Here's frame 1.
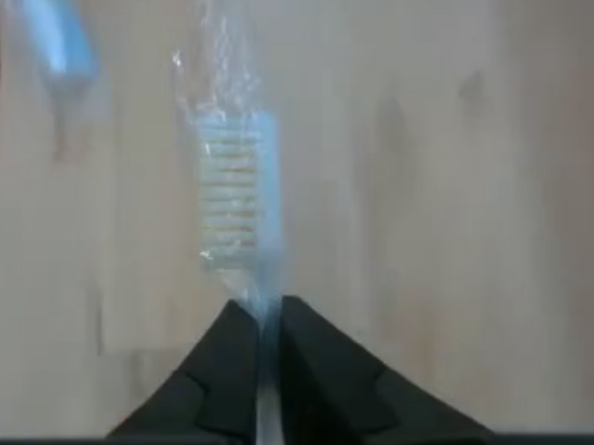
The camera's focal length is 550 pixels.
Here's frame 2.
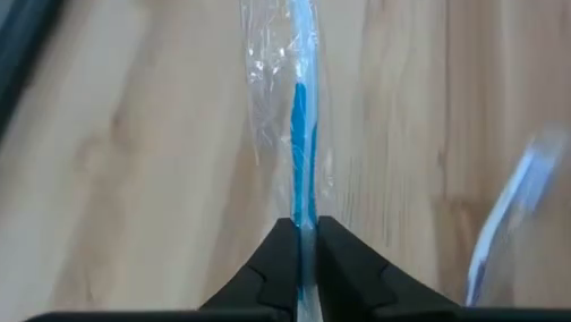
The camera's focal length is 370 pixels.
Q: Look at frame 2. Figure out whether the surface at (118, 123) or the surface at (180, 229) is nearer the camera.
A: The surface at (180, 229)
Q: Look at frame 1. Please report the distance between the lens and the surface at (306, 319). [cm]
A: Approximately 9.5 centimeters
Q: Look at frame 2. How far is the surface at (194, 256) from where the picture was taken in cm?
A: Approximately 21.9 centimeters
